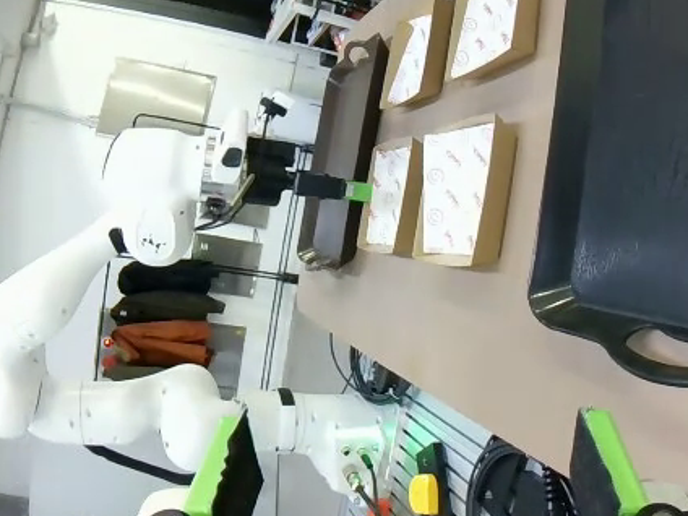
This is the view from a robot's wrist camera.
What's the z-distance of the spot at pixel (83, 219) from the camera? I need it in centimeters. 378 cm
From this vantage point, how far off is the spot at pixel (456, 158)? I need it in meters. 0.59 m
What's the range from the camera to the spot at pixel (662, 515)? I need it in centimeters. 8 cm
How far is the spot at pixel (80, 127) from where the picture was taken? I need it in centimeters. 370 cm
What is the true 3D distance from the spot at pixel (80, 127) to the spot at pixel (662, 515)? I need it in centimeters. 417 cm
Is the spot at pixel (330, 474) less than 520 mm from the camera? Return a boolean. False
